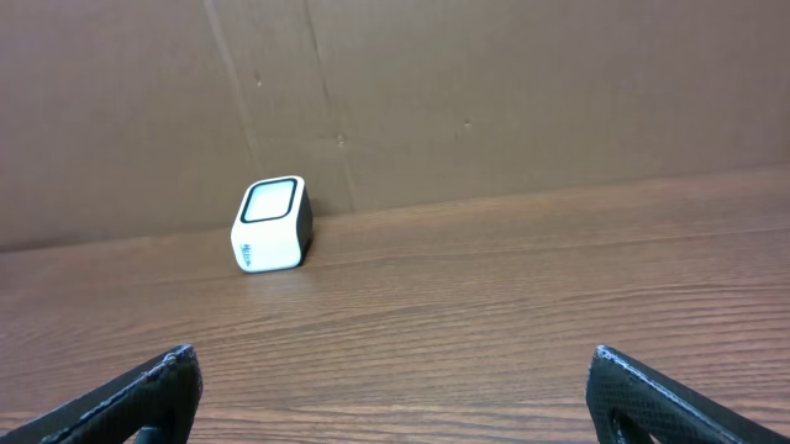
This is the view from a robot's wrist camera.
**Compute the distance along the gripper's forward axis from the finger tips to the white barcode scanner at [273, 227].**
Approximately 38.9cm.

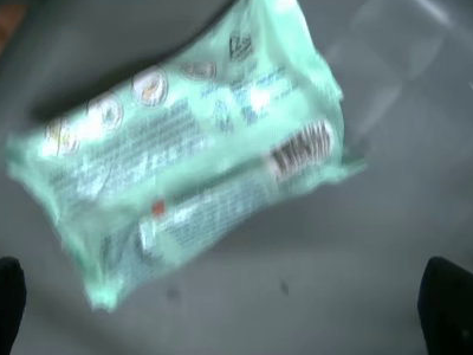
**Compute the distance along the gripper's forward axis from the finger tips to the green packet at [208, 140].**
Approximately 5.6cm.

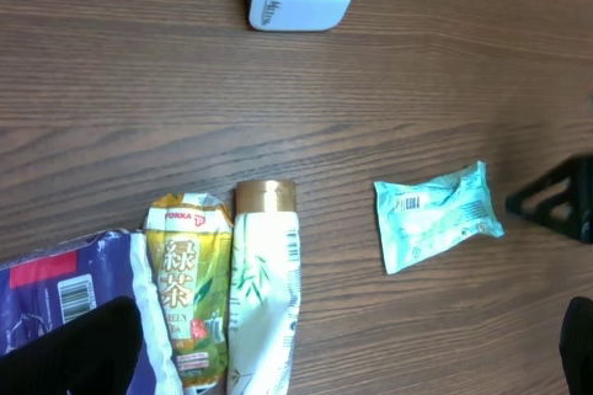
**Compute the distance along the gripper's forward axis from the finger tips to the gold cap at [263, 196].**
Approximately 19.6cm.

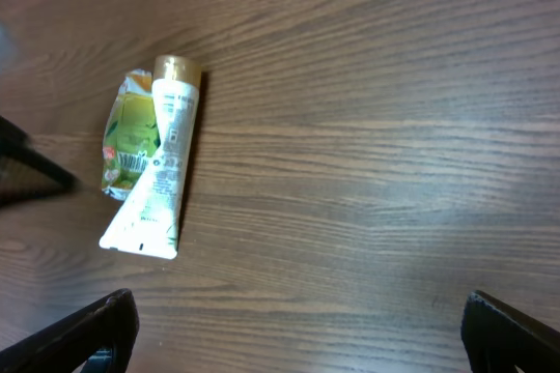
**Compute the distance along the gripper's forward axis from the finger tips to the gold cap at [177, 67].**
Approximately 28.4cm.

